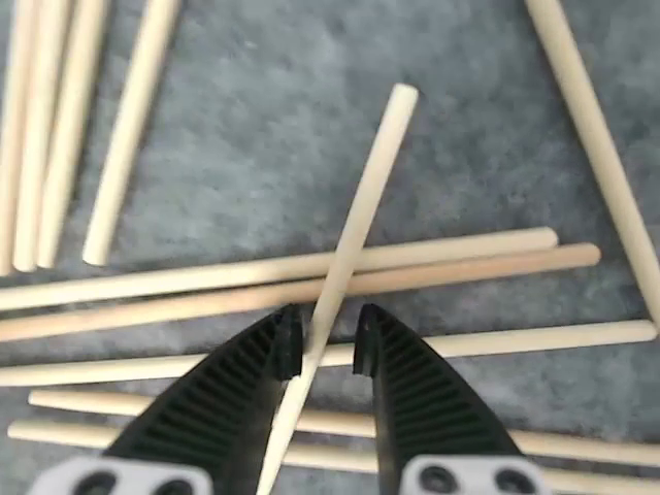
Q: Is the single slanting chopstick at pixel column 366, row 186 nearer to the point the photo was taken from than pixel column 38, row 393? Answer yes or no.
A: Yes.
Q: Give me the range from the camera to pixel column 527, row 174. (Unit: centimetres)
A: Around 12.7cm.
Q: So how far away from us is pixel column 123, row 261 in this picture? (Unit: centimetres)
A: Looks like 14.2cm.
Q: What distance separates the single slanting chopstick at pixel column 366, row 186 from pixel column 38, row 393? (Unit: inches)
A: Close to 5.0in.
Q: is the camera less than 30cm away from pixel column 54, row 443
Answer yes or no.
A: Yes.
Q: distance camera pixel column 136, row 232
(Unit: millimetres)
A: About 139mm from the camera.
